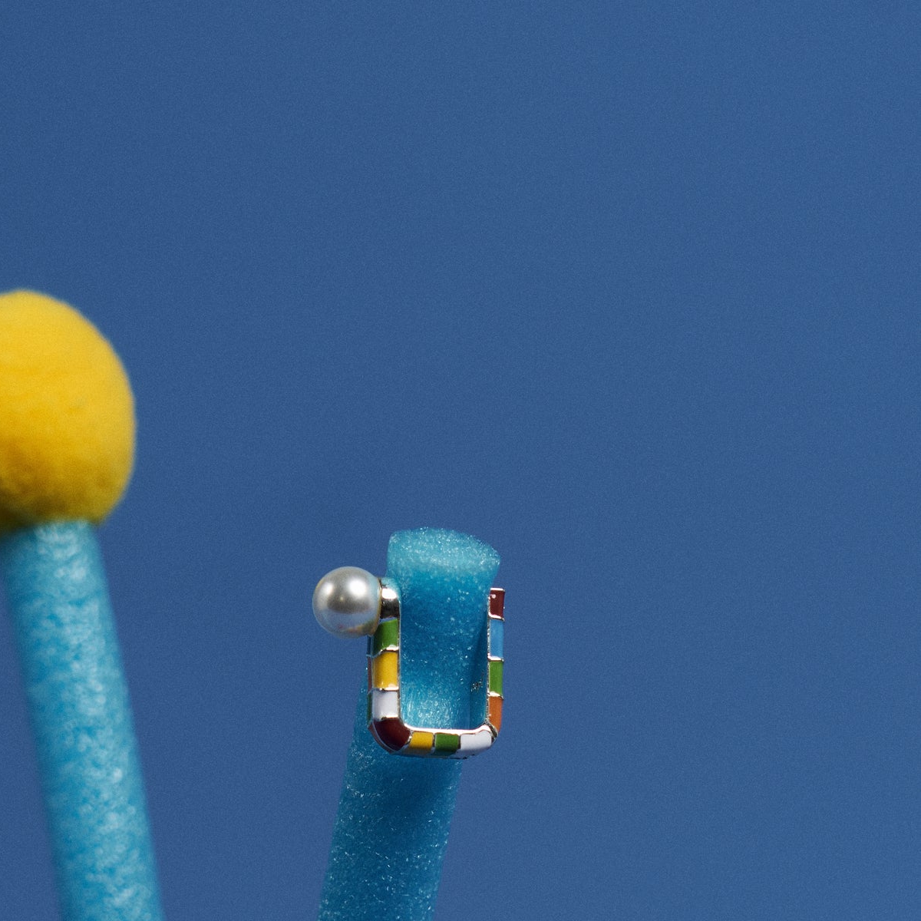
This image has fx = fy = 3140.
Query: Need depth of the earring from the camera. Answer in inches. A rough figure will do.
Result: approximately 12 inches
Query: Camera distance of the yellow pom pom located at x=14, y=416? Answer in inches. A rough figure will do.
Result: approximately 13 inches
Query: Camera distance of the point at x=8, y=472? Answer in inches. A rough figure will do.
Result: approximately 13 inches
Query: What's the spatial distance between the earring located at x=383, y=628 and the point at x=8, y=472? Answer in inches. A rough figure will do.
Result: approximately 2 inches
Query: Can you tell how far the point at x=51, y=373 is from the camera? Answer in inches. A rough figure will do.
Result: approximately 13 inches
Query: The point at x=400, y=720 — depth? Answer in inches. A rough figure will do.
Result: approximately 12 inches
